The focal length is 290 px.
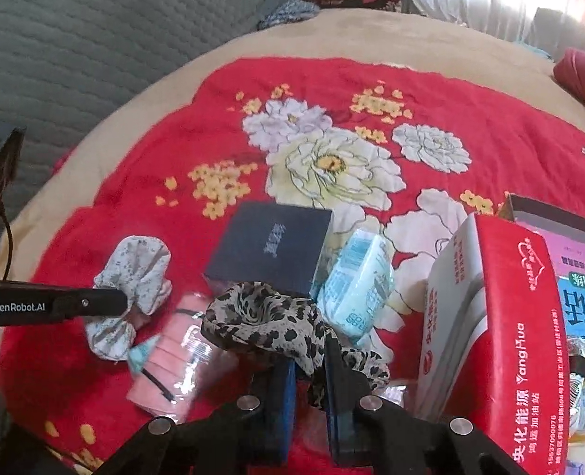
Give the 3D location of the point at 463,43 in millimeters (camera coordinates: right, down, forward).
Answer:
(618, -771, 778)

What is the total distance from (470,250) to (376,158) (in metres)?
0.21

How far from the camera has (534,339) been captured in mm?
101

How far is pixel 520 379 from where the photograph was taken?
91 millimetres

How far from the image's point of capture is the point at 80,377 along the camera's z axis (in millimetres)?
190

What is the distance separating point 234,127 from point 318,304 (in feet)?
1.13

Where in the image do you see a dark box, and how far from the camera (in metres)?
[271, 246], 0.193 metres

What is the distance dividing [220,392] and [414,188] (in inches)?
10.58

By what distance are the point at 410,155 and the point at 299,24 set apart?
101.0 centimetres

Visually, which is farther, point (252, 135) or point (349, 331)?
point (252, 135)

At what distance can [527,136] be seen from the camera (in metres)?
0.35

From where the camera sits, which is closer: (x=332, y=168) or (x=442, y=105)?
(x=332, y=168)

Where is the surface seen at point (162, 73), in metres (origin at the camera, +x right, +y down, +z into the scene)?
(-0.384, -0.489, 0.692)

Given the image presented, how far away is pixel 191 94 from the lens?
545mm

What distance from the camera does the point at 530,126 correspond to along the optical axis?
0.36 m

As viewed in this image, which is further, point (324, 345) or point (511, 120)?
point (511, 120)

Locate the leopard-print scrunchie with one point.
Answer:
(266,320)

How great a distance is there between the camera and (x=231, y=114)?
1.464 ft

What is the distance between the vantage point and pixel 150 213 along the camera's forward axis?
0.31m
